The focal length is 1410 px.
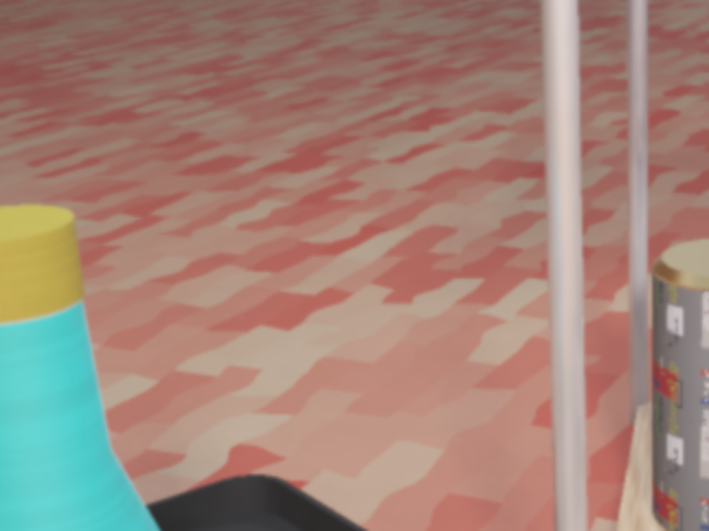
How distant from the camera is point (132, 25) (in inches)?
103.12

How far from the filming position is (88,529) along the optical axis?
30.5cm

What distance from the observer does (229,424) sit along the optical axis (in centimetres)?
78.9

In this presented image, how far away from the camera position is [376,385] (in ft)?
2.721

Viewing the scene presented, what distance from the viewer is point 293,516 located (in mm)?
656

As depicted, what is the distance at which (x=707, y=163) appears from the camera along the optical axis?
1.317 meters
